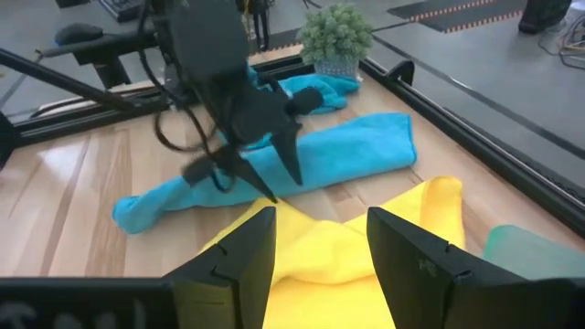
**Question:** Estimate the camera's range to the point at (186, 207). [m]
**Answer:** About 0.402 meters.

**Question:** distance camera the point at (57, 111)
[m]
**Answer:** The point at (57, 111) sits about 0.636 meters away.

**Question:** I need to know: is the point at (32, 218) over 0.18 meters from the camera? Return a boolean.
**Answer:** True

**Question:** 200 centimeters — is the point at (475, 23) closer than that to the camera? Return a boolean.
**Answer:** False

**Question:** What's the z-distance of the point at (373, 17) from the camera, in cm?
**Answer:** Approximately 345.5 centimeters.

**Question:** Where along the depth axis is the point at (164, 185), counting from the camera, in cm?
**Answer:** The point at (164, 185) sits about 37.4 centimeters away.

